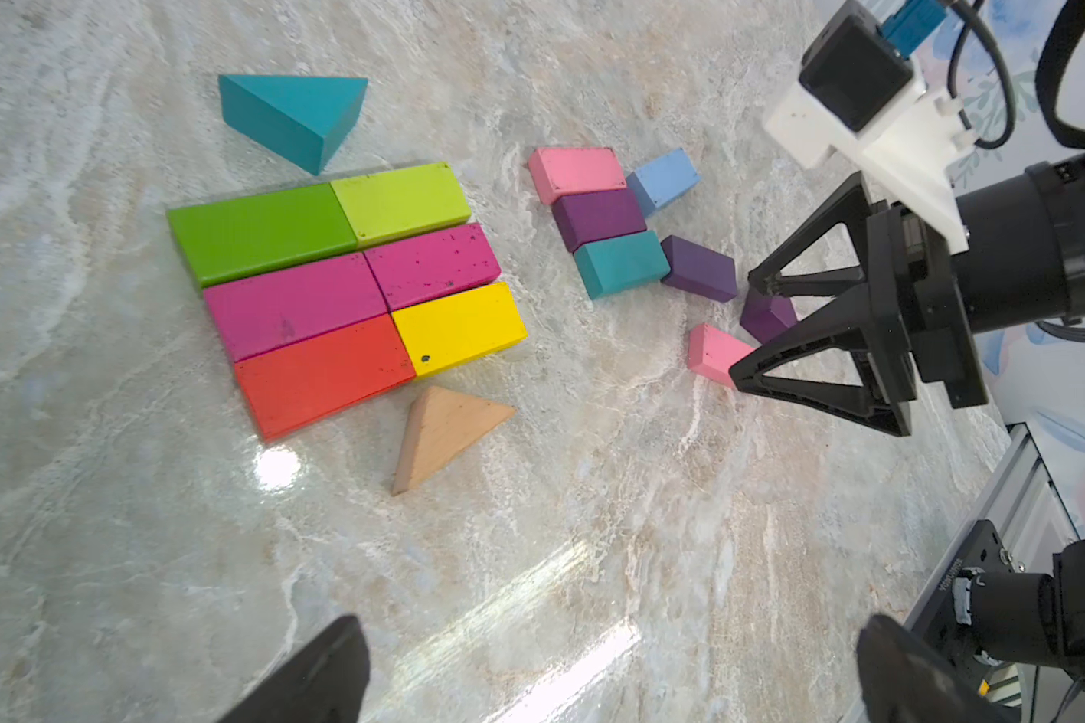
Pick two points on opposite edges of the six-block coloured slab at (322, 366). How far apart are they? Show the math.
Physical size ~ 3.0 cm
Opposite edges: (310, 338), (341, 409)
Size in the image = sqrt((341 - 310)**2 + (409 - 338)**2) = 77 px
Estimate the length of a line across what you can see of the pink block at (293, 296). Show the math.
Physical size ~ 2.8 cm
Opposite edges: (284, 269), (307, 338)
Size in the image = sqrt((307 - 284)**2 + (338 - 269)**2) = 73 px
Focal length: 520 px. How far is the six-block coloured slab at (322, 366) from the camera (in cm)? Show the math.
Distance from the camera = focal length * physical size / size in the image = 520 * 3.0 / 77 = 20.3 cm
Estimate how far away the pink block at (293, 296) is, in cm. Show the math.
Distance from the camera = focal length * physical size / size in the image = 520 * 2.8 / 73 = 19.9 cm
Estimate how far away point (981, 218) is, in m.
0.209
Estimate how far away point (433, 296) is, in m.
0.244
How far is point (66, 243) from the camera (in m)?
0.187
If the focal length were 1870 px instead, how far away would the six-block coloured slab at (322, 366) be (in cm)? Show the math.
Distance from the camera = focal length * physical size / size in the image = 1870 * 3.0 / 77 = 72.9 cm
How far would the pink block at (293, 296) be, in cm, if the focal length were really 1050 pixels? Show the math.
Distance from the camera = focal length * physical size / size in the image = 1050 * 2.8 / 73 = 40.3 cm
